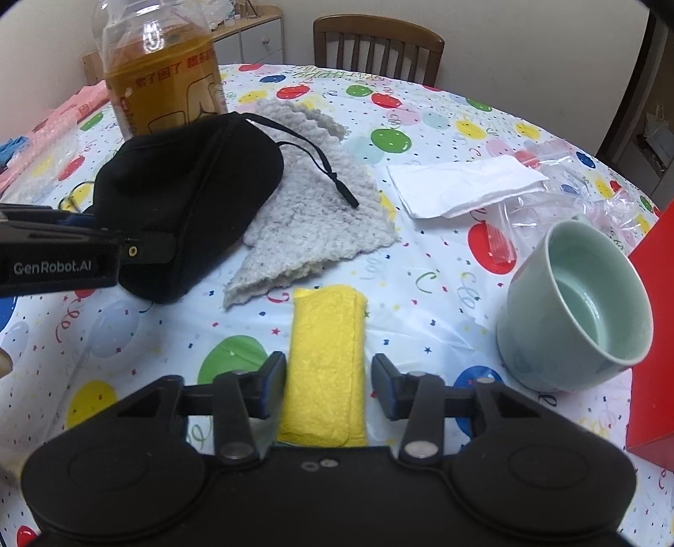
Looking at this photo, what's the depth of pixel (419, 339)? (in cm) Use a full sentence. In camera coordinates, pixel (419, 339) has a depth of 17.5 cm.
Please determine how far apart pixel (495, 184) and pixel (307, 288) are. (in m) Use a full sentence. Between pixel (495, 184) and pixel (307, 288), the distance is 0.165 m.
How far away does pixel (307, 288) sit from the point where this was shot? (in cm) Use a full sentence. The estimated depth of pixel (307, 288) from the camera is 19.3 cm.
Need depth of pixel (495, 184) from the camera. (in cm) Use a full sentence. The distance between the lens and pixel (495, 184) is 21.1 cm.
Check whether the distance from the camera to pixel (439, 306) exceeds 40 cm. No
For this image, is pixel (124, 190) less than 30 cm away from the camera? Yes
